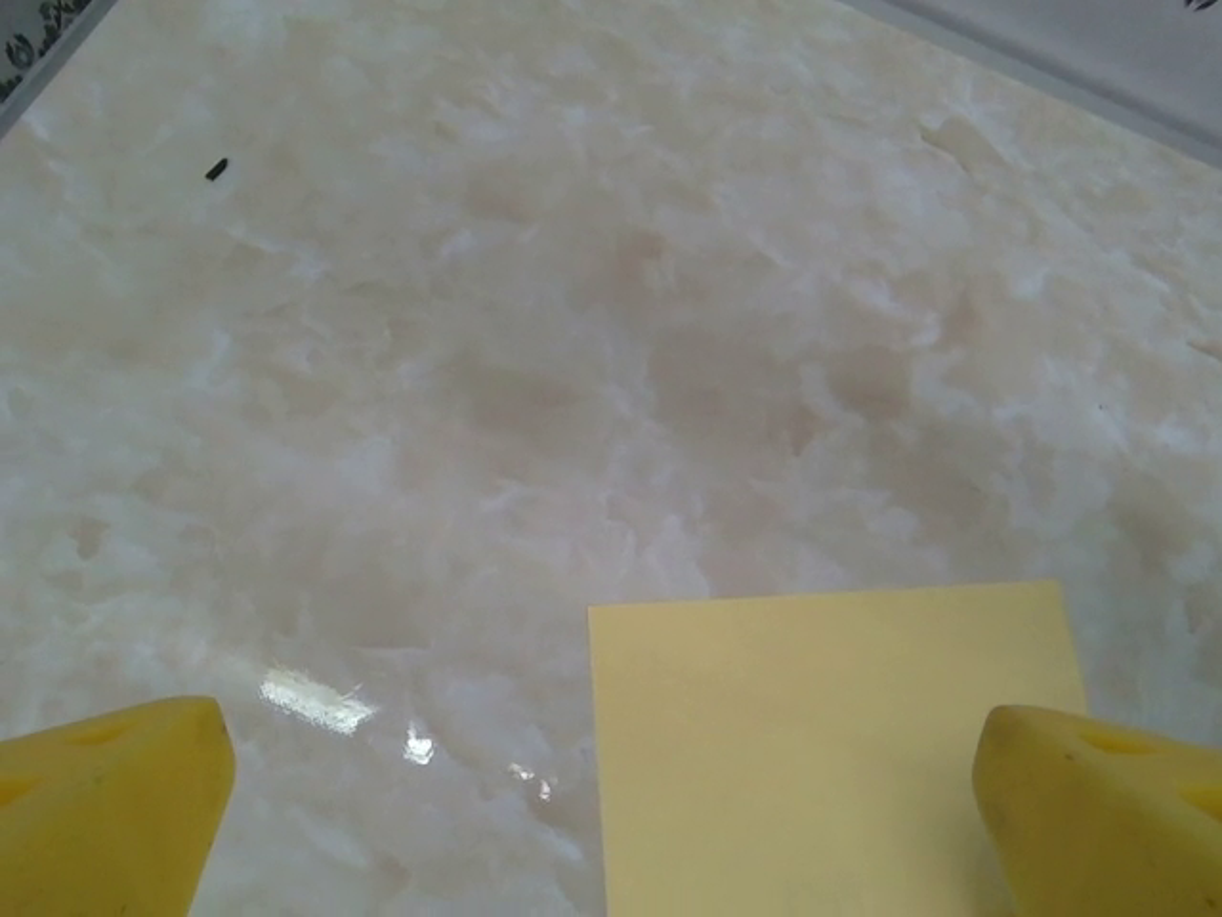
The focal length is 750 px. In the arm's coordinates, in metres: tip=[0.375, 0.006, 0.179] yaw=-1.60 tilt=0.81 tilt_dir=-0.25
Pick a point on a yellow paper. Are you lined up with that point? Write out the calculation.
Yellow paper: pixel (787, 740)
Spot straight below the gripper: (490, 729)
Gap right in the image ≈ 0.103 m
Gap up in the image ≈ -0.003 m
Image right, in the arm's axes = (cos(yaw), sin(yaw)) = (cos(-1.60), sin(-1.60)) = (-0.029, -1.000)
Image up, in the arm's axes = (-sin(yaw), cos(yaw)) = (1.000, -0.029)
Move = gap right · image right + gap up · image up = 0.103 · (-0.029, -1.000) + (-0.003) · (1.000, -0.029) = (-0.006, -0.103) m
Goal = tip + move = (0.375, 0.006) + (-0.006, -0.103) = (0.369, -0.097) m
Distance to move = √((-0.006)² + (-0.103)²) = 0.103 m
Lined up (within 0.02 m)? 0.103 ≥ 0.02, so no
